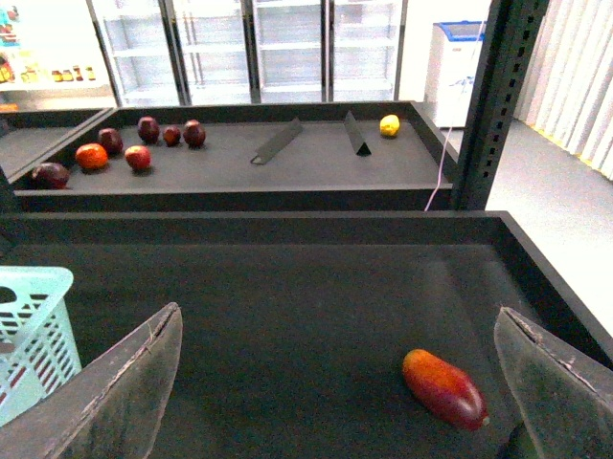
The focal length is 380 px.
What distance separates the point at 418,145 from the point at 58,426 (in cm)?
133.1

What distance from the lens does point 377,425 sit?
482 mm

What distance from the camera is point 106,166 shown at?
1.183m

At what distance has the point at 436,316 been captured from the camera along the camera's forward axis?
0.650m

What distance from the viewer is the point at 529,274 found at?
26.88 inches

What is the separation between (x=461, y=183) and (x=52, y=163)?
41.53 inches

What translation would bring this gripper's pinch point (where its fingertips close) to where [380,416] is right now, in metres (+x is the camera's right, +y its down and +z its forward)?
(0.088, 0.214, 0.391)

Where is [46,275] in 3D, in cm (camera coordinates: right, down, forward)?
(-30.6, 4.9, 44.5)

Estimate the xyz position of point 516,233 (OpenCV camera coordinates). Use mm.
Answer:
(412, -1, 744)

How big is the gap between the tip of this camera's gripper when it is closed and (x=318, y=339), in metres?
0.529

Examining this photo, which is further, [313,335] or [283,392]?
[313,335]

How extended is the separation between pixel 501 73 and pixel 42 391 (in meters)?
0.817

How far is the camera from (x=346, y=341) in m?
0.603

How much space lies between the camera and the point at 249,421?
495 mm

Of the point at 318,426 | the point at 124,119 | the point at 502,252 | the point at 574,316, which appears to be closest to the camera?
the point at 318,426

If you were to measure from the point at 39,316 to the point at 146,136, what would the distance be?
108.2cm

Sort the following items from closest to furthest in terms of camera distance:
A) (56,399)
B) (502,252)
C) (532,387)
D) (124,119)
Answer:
1. (56,399)
2. (532,387)
3. (502,252)
4. (124,119)

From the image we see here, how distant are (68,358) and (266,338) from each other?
273mm

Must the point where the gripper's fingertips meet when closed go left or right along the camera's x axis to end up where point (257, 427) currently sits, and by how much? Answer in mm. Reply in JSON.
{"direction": "left", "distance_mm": 71}

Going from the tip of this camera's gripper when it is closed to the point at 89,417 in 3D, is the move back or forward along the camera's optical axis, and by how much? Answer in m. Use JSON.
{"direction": "back", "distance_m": 0.038}

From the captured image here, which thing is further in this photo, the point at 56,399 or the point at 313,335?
the point at 313,335

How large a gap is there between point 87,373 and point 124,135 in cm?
156.0

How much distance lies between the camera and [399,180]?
1054 millimetres

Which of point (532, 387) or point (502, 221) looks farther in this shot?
point (502, 221)

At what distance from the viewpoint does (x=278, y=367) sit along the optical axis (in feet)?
1.850

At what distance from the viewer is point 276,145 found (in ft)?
4.149

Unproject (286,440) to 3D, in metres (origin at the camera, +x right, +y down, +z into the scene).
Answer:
(-0.025, 0.257, 0.472)
